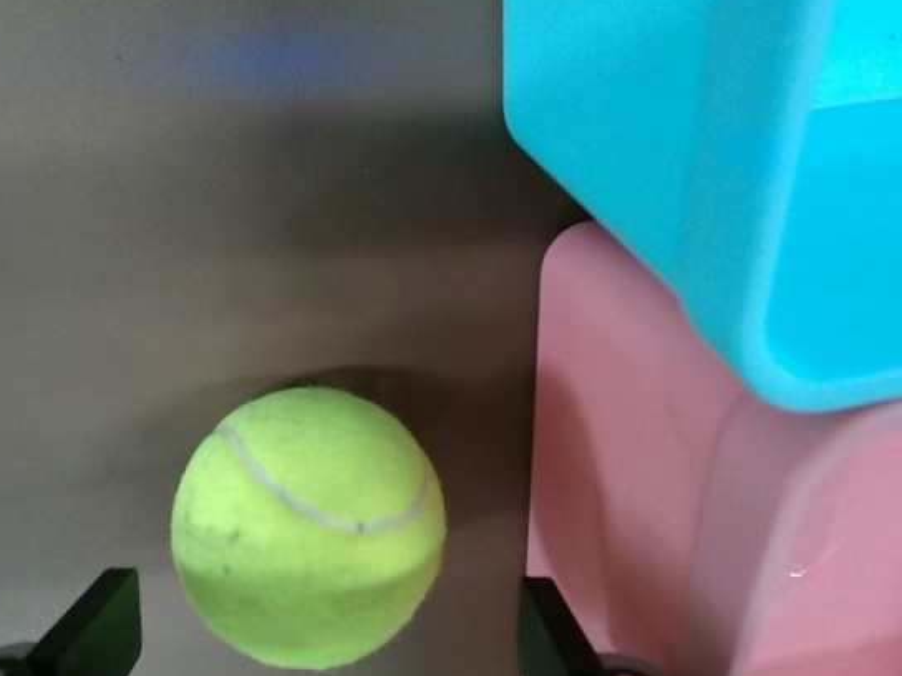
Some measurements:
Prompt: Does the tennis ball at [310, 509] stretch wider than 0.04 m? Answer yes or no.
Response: yes

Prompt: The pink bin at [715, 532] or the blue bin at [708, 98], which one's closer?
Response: the blue bin

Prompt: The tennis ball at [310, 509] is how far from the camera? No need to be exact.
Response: 14 cm

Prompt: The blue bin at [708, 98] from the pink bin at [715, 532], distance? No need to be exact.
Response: 7 cm

